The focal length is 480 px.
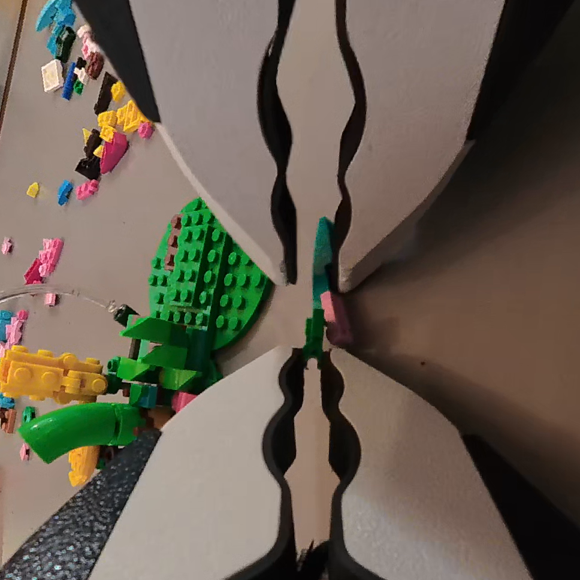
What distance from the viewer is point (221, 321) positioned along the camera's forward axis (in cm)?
17.5

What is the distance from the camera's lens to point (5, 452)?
319mm

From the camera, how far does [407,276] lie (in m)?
0.13

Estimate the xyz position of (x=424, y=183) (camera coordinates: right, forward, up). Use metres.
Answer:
(0.030, 0.111, 0.021)

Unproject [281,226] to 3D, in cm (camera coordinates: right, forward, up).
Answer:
(-0.2, 12.3, 1.4)

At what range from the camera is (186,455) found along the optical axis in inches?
3.37

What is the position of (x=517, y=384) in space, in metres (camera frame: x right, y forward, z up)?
(0.051, 0.103, -0.022)

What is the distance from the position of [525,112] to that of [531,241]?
3.2 cm

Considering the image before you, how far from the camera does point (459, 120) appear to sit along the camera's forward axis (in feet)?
0.34

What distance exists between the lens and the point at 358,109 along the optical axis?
10.9cm

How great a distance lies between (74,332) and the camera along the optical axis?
280mm

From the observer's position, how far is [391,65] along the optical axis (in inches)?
3.82

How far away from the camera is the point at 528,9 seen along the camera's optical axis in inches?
3.53
